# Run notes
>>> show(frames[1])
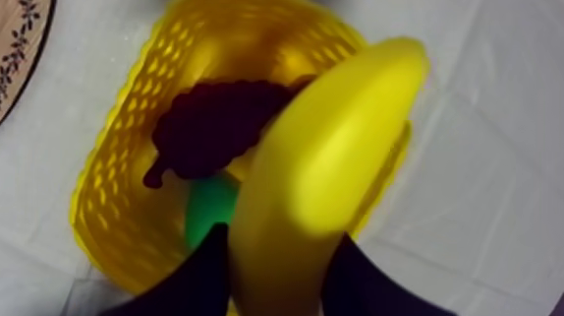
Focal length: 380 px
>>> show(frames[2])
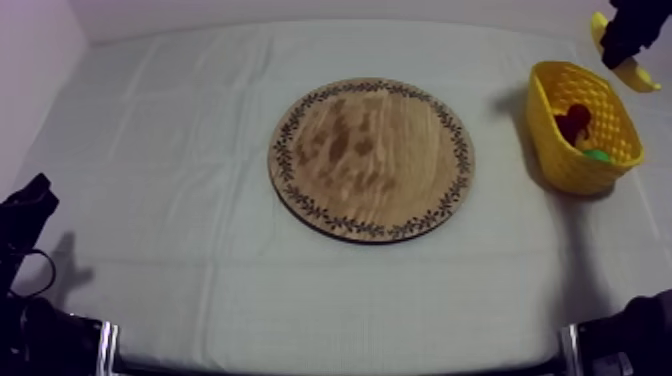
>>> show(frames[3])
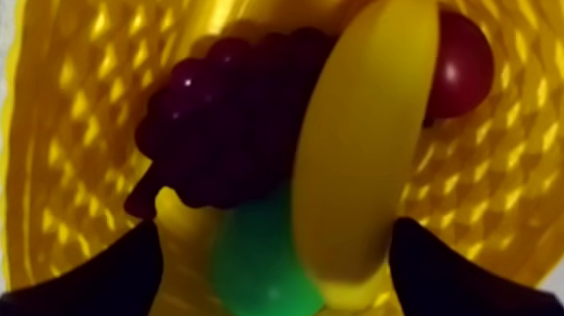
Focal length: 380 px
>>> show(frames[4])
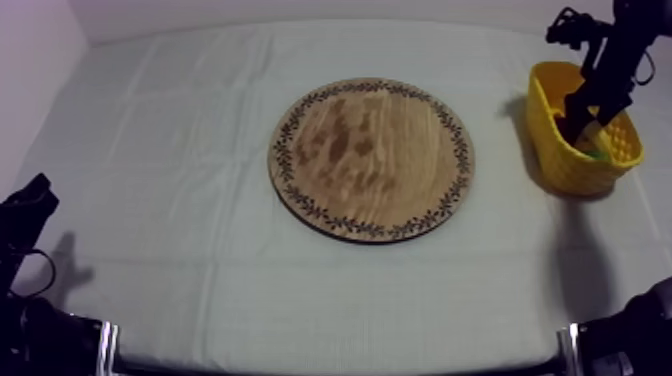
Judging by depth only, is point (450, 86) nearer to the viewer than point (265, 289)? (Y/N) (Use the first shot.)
N
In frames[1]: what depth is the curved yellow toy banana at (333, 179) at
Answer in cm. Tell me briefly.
Maybe 9.2 cm.
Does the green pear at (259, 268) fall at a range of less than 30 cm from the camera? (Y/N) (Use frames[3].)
Y
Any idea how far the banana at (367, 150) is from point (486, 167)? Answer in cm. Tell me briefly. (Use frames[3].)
8.9 cm or so.
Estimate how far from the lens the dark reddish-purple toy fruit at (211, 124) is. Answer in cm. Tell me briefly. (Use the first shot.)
Close to 26.6 cm.
